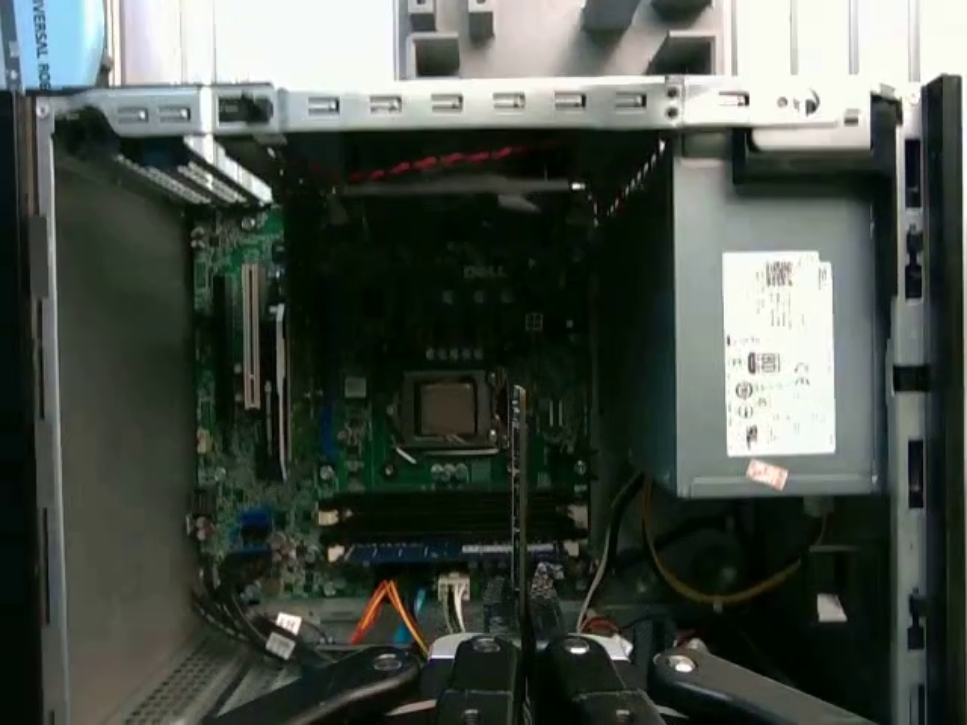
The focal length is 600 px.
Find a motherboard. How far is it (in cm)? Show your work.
Pixel: (364, 348)
Edges: (197, 403), (591, 403)
Apparent span = 591 - 197 = 394 px
True span ~ 24.4 cm
Depth = focal length * true span / apparent span = 600 * 24.4 / 394 = 37.2 cm
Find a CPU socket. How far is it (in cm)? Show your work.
Pixel: (444, 411)
Edges: (401, 409), (490, 409)
Apparent span = 490 - 401 = 89 px
True span ~ 5.4 cm
Depth = focal length * true span / apparent span = 600 * 5.4 / 89 = 36.4 cm
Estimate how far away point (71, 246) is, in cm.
26.7
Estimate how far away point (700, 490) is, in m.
0.23
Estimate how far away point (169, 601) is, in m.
0.34
